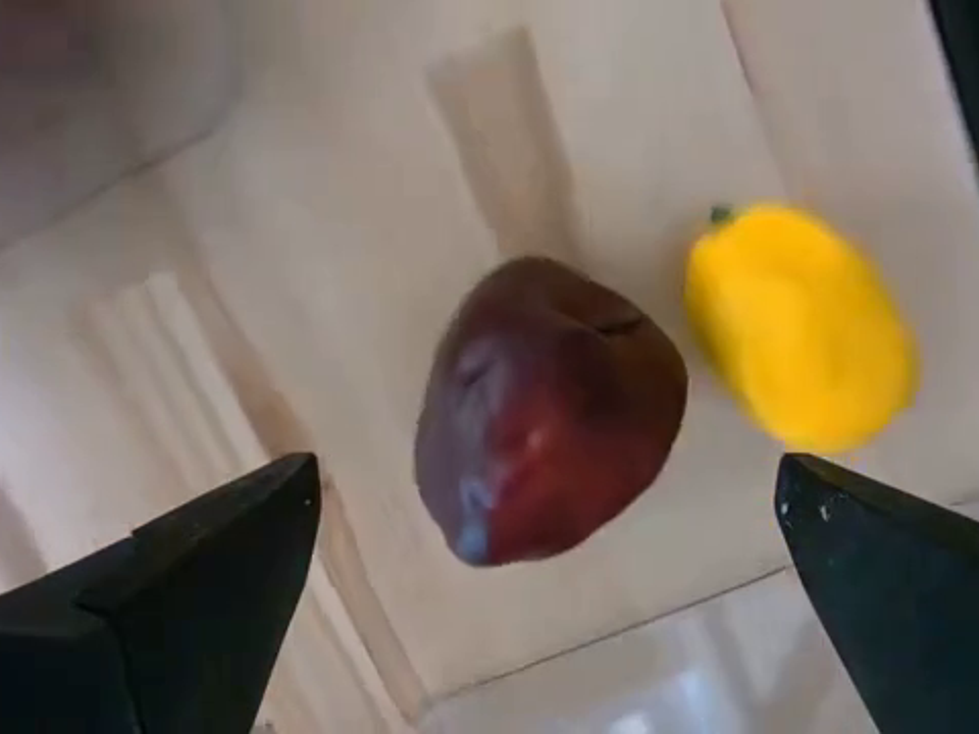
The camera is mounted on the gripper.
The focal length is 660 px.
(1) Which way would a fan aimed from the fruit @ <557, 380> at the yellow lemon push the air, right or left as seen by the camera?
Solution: Right
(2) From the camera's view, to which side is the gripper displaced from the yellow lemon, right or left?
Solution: Left
